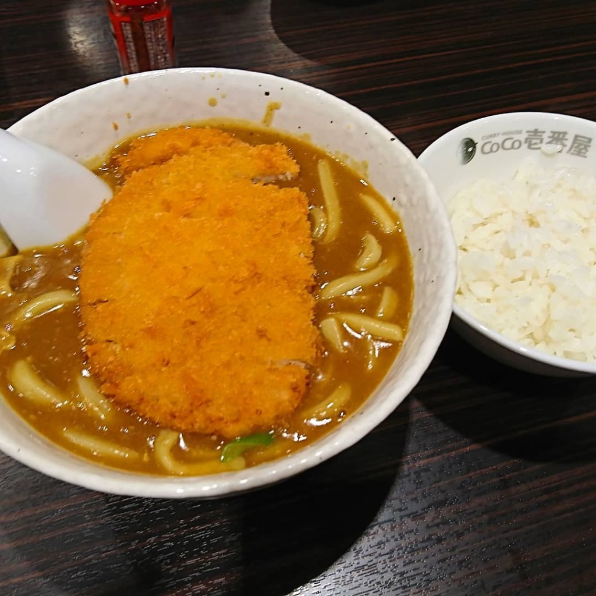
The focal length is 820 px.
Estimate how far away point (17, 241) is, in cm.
38.0
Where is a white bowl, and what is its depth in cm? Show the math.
Pixel: (329, 132)
Edges: (247, 71), (254, 486)
Span in pixels = sqrt((254 - 247)**2 + (486 - 71)**2) = 415 px
Real span ~ 19.4 cm
Depth = focal length * real span / span in pixels = 820 * 19.4 / 415 = 38.3 cm
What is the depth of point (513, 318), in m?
0.415
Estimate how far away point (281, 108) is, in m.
0.413
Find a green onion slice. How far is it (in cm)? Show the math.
Pixel: (245, 445)
Edges: (221, 454), (272, 433)
Span in pixels = sqrt((272 - 221)**2 + (454 - 433)**2) = 55 px
Real span ~ 2.2 cm
Depth = focal length * real span / span in pixels = 820 * 2.2 / 55 = 32.8 cm
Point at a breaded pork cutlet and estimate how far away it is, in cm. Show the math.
Pixel: (201, 288)
Edges: (198, 131), (205, 431)
Span in pixels = sqrt((205 - 198)**2 + (431 - 131)**2) = 300 px
Real span ~ 13.1 cm
Depth = focal length * real span / span in pixels = 820 * 13.1 / 300 = 35.8 cm
